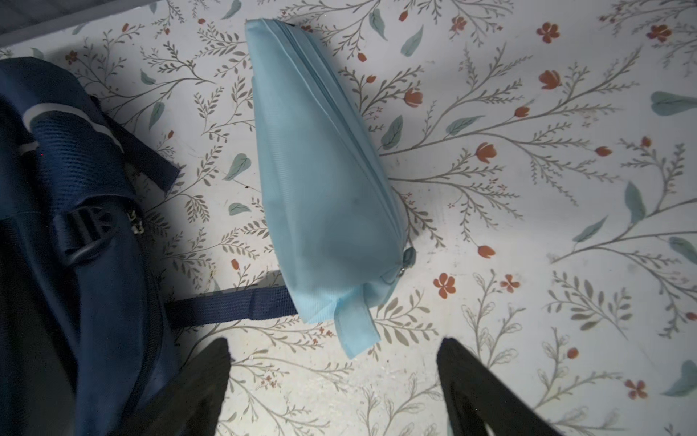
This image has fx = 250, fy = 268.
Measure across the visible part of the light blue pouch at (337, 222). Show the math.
Physical size ~ 22.8 cm
Edge pixels: (278, 21), (373, 344)
Size in the image = sqrt((373 - 278)**2 + (344 - 21)**2) = 337 px
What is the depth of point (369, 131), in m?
0.219
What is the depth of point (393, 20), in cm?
23.0
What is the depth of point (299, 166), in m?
0.154
